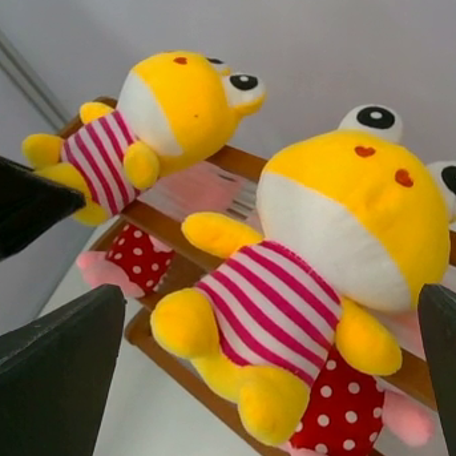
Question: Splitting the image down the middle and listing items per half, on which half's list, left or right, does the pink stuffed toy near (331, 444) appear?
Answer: Right.

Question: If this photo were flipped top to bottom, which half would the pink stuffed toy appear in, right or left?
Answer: Right.

